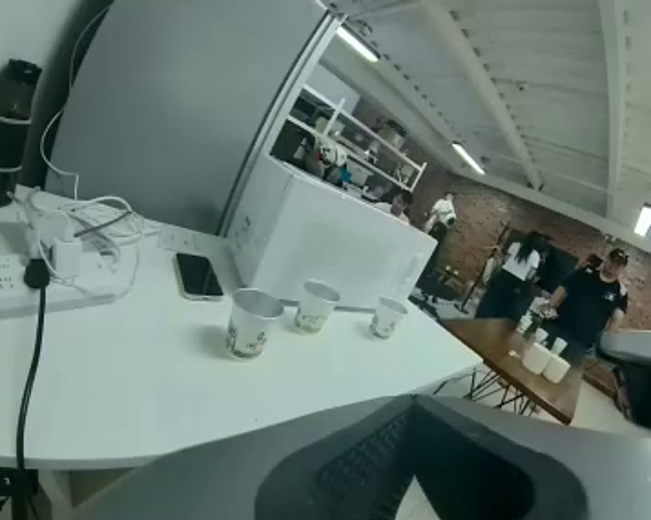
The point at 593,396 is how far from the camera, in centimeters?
Approximately 245.2 cm.

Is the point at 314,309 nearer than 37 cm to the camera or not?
Nope

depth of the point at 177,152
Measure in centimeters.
Close to 69.5 cm.

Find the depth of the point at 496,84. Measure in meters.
2.401 m.

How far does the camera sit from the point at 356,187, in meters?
4.059 m.

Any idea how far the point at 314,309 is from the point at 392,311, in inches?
Somewhere around 7.3 in.

